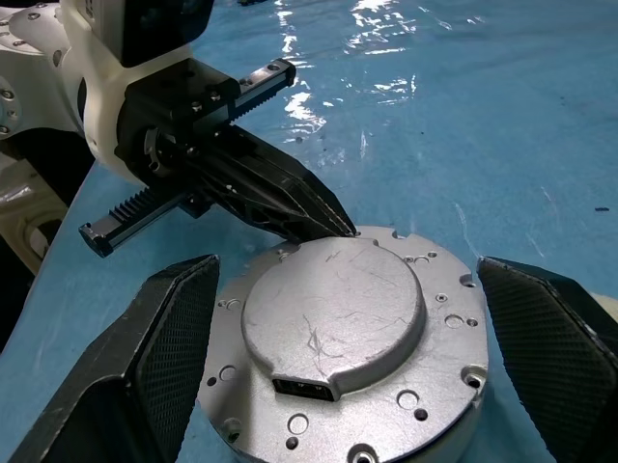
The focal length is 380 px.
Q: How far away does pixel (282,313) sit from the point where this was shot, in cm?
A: 11.3 cm
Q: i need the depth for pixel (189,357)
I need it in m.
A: 0.079 m
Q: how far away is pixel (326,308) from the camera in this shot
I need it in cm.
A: 11.1 cm
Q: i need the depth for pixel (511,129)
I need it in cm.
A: 24.8 cm
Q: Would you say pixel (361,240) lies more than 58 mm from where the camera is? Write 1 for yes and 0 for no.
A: 1
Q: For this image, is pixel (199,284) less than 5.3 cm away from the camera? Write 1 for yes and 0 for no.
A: 0
